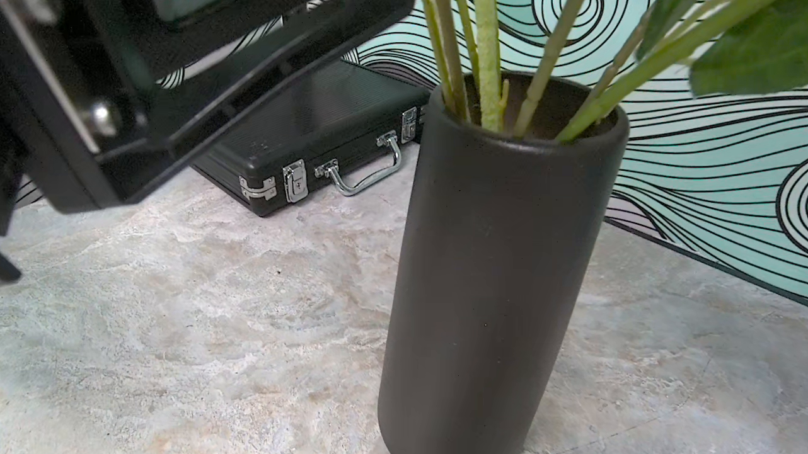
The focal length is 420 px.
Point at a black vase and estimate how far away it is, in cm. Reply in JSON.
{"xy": [508, 203], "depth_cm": 15.3}
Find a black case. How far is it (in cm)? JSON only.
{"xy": [331, 119], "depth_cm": 52.9}
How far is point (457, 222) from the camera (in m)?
0.167
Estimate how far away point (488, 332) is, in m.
0.185
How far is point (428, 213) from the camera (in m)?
0.177
